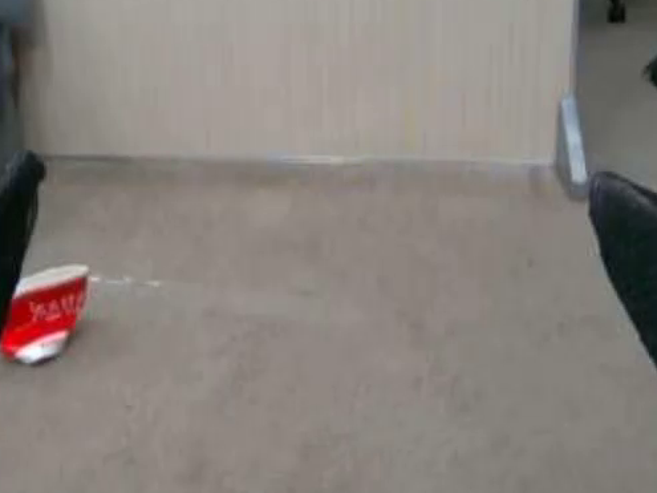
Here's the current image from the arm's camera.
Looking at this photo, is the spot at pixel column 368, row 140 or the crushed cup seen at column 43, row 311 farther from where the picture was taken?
The spot at pixel column 368, row 140 is the more distant one.

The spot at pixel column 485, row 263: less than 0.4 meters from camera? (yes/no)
no

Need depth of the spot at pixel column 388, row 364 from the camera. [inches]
Roughly 33 inches.

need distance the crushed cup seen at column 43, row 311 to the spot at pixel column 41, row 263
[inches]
It's about 10 inches.

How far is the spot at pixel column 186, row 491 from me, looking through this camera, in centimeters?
69 centimeters.

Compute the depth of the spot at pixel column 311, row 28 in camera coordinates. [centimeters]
Maybe 128 centimeters.

